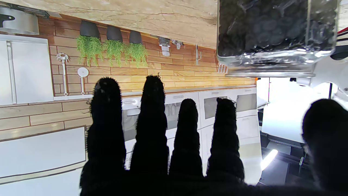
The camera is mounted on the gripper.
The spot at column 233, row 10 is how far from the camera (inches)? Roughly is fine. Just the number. 6
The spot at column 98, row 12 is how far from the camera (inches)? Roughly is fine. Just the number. 13
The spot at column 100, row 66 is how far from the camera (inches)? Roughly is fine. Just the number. 20
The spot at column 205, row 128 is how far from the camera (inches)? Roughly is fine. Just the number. 34
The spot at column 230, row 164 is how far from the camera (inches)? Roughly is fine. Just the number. 3
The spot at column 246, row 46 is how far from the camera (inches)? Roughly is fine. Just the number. 6
